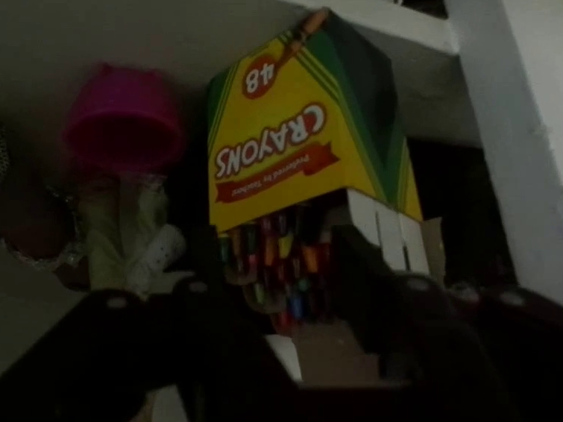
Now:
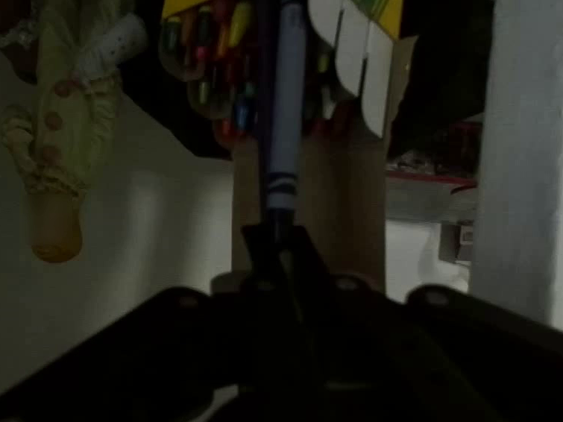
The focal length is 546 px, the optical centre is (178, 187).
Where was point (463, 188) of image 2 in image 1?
hidden
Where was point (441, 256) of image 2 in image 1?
hidden
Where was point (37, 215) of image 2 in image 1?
out of view
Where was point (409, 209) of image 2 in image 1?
hidden
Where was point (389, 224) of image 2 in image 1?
hidden
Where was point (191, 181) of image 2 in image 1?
hidden
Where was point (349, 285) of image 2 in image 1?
on the gripper
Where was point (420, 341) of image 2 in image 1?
on the gripper
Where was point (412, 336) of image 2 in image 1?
on the gripper
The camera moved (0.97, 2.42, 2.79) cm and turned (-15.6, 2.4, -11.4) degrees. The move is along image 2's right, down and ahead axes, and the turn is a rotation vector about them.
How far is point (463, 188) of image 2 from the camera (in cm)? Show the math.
Match in image 1: hidden, so can't triangulate
Depth by eye ≈ 48.8 cm
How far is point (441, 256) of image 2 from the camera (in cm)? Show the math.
Match in image 1: hidden, so can't triangulate
Depth by eye ≈ 75.4 cm
